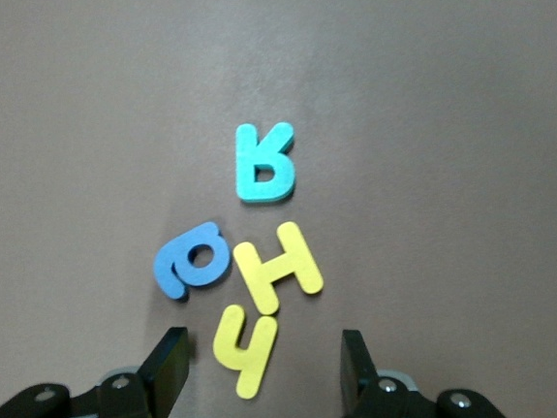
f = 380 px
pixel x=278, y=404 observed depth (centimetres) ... 15
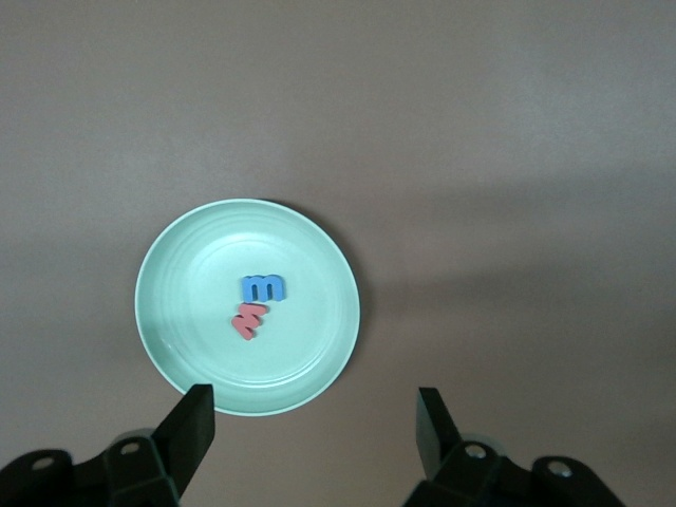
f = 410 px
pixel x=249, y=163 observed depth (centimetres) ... 37
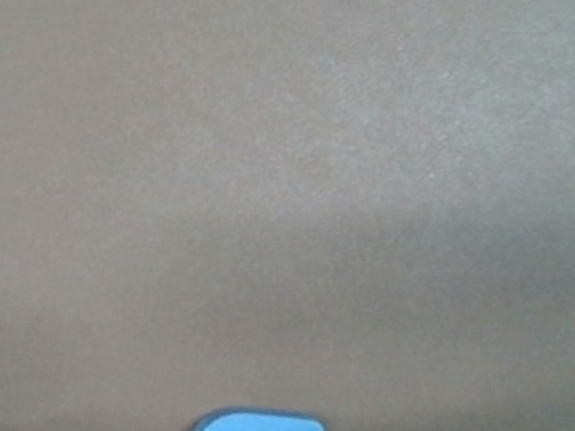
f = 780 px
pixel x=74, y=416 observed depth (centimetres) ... 19
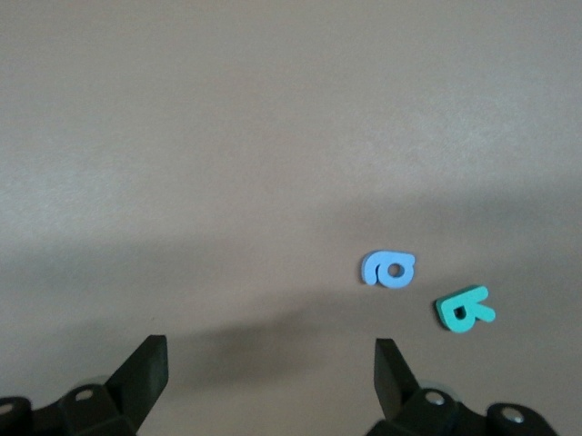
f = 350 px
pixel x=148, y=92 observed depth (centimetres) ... 22
